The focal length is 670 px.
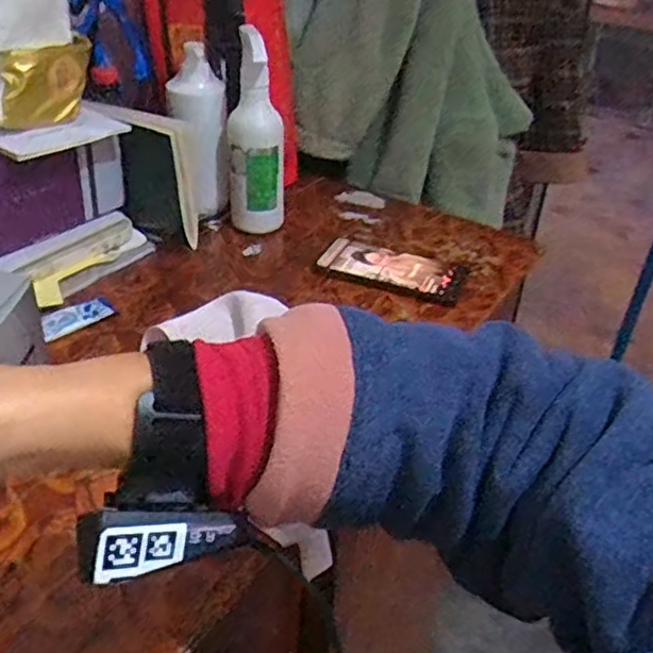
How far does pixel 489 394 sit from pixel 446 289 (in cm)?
42.9

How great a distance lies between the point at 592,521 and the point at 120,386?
19.6 centimetres

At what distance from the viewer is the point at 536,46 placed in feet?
3.98

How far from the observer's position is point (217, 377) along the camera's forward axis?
0.28 metres

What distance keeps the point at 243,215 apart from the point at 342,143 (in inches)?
9.62

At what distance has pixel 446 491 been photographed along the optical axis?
316 millimetres

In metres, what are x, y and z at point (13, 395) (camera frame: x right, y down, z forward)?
(-0.118, 0.026, 0.255)

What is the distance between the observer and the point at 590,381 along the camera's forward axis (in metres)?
0.31

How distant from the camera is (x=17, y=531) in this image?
0.45 m

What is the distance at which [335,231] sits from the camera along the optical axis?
0.88 meters

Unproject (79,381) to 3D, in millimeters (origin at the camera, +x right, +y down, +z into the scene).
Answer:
(-99, 22, 269)

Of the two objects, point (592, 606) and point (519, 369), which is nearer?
point (592, 606)

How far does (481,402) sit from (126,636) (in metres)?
0.26

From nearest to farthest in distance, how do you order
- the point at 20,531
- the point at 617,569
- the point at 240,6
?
the point at 617,569
the point at 20,531
the point at 240,6

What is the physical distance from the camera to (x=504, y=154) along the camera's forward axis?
102.8cm

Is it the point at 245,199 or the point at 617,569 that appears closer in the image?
the point at 617,569

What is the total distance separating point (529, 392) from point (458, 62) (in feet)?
2.22

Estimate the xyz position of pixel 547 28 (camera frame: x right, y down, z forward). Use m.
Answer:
(0.372, -0.502, 1.134)

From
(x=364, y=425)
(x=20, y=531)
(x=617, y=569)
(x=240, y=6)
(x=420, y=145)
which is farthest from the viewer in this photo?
(x=420, y=145)

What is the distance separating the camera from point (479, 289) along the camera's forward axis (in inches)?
29.43

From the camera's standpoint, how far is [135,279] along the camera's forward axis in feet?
2.40

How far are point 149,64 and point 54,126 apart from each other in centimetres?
20.6

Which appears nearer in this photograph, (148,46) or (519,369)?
(519,369)
